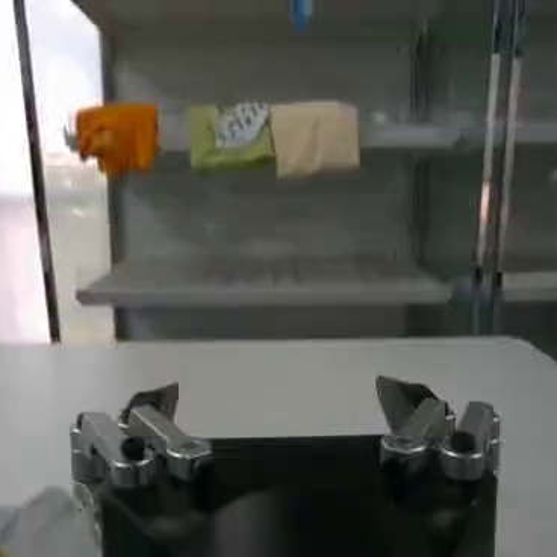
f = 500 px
will need to grip the cloth located at (315,126), how wide is it
In mm, please. Return JSON.

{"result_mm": 187}

The cloth located at (315,126) is how far from the camera in mm? Return JSON.

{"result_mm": 1123}

